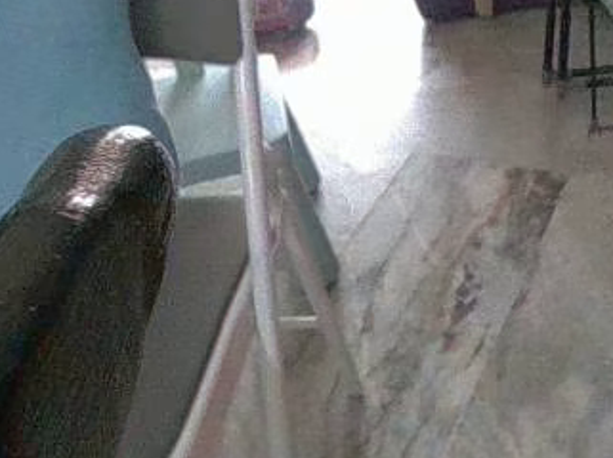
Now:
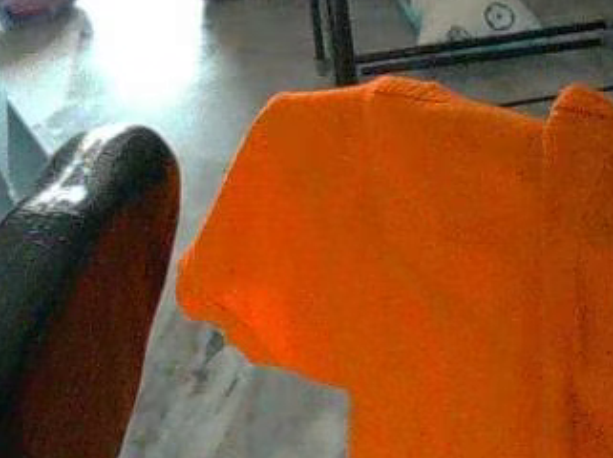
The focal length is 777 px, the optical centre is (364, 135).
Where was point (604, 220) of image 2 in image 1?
out of view
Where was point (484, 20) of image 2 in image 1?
out of view
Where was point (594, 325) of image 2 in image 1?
out of view
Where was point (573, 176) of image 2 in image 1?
out of view
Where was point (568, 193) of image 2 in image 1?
out of view
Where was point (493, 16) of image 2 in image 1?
out of view
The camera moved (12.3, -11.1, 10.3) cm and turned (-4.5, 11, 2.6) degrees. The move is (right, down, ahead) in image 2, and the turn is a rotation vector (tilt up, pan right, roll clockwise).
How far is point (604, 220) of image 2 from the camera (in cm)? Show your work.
In image 1: out of view, so can't triangulate
Estimated depth ≈ 12.7 cm
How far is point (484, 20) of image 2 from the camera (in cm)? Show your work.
In image 1: out of view, so can't triangulate
Estimated depth ≈ 131.1 cm
